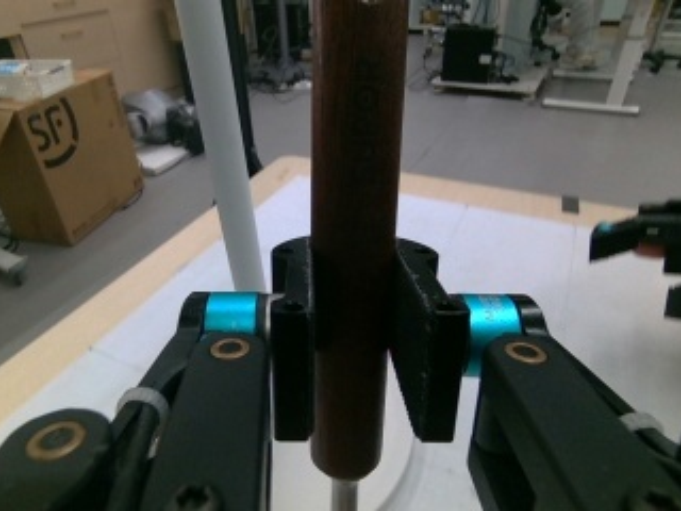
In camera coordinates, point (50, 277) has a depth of 5.1 feet.
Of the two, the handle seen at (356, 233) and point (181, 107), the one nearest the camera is the handle seen at (356, 233).
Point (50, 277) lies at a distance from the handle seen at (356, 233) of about 5.8 feet.
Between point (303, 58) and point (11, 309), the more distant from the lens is point (303, 58).
